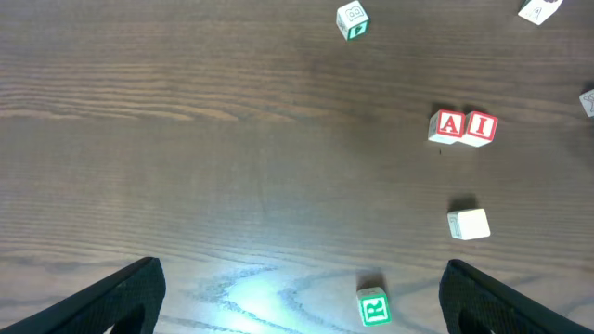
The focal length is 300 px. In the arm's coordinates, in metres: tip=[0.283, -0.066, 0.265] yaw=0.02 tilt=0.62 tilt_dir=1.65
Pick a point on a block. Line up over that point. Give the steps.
Block: at (469, 224)
Going straight down, the gripper lands at: (308, 231)
Error right in the picture: about 0.176 m
Error up in the picture: about 0.011 m
Picture right, in the arm's axes = (cos(yaw), sin(yaw)) = (cos(0.02), sin(0.02)) = (1.000, 0.020)
Picture up, in the arm's axes = (-sin(yaw), cos(yaw)) = (-0.020, 1.000)
Move = error right * picture right + error up * picture up = 0.176 * (1.000, 0.020) + 0.011 * (-0.020, 1.000) = (0.176, 0.015) m
New position = tip + move = (0.283, -0.066) + (0.176, 0.015) = (0.459, -0.051) m
Distance to move = sqrt(0.176^2 + 0.015^2) = 0.177 m
Lined up before moving (within 0.02 m)? 0.177 >= 0.02, so no
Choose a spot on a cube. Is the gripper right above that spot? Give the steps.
Cube: at (374, 307)
Going straight down, the gripper lands at: (308, 231)
Error right in the picture: about 0.070 m
Error up in the picture: about -0.076 m
Picture right, in the arm's axes = (cos(yaw), sin(yaw)) = (cos(0.02), sin(0.02)) = (1.000, 0.020)
Picture up, in the arm's axes = (-sin(yaw), cos(yaw)) = (-0.020, 1.000)
Move = error right * picture right + error up * picture up = 0.070 * (1.000, 0.020) + (-0.076) * (-0.020, 1.000) = (0.072, -0.075) m
New position = tip + move = (0.283, -0.066) + (0.072, -0.075) = (0.355, -0.141) m
Distance to move = sqrt(0.072^2 + (-0.075)^2) = 0.104 m
Lined up (within 0.02 m)? 0.104 >= 0.02, so no
